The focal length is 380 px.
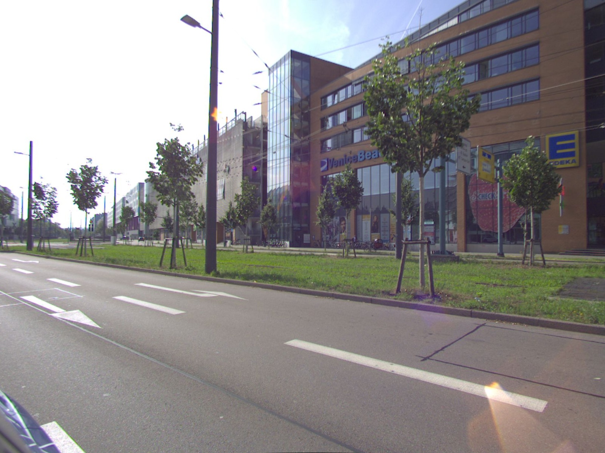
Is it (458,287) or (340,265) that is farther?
(340,265)

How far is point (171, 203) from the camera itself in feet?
53.0

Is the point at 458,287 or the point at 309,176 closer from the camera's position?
the point at 458,287

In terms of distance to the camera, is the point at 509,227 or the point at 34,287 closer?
the point at 34,287

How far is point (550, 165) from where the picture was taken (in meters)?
17.0

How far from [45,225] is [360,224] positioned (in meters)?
33.6

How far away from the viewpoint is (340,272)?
55.2 feet

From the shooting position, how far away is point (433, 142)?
839cm

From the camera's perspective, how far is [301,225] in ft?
191

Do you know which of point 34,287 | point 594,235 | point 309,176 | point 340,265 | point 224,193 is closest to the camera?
point 34,287

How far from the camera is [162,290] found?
10239mm

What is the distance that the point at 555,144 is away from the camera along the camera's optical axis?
32.1 m

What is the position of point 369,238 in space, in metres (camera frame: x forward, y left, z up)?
(47.67, -8.64, -1.43)

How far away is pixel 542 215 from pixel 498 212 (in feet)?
12.6

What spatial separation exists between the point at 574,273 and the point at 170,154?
56.1 feet

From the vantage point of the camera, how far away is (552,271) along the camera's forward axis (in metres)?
15.9

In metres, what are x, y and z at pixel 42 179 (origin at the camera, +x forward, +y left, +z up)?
(32.65, 21.90, 3.84)

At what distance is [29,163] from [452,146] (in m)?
38.5

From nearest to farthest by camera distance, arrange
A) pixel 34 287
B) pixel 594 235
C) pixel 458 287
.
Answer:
pixel 458 287 < pixel 34 287 < pixel 594 235

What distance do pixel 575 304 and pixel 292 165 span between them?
51447 millimetres

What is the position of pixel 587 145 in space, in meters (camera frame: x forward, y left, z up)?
(33.91, -26.28, 7.32)

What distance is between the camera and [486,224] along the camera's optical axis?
3653 centimetres

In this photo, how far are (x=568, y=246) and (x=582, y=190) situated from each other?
473 centimetres
